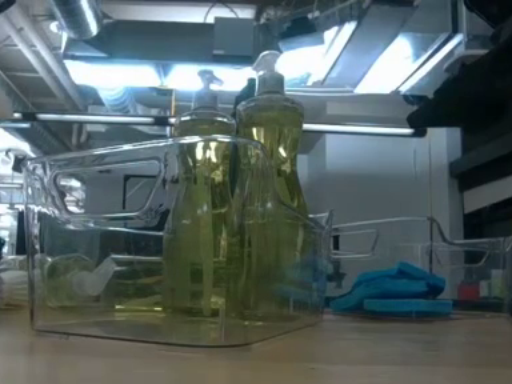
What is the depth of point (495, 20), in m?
0.362
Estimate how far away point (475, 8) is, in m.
0.368
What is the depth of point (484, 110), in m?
0.374
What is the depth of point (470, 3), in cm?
36.8
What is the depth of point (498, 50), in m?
0.301
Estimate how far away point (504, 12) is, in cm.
35.0
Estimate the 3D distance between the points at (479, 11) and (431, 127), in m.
0.103
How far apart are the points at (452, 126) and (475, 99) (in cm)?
6.4
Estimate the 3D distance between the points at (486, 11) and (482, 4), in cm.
0.7
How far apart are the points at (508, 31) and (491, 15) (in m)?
0.075
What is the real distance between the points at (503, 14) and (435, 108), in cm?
8.6
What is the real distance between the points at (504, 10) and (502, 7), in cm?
0.3
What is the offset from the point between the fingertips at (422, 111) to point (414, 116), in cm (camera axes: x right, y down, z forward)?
0.6, -0.3, 2.6
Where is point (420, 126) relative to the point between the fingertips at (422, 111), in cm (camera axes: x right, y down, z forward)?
1.1, 0.5, 2.5
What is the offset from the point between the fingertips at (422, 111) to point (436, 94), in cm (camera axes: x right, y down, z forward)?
-0.4, -0.4, -3.0
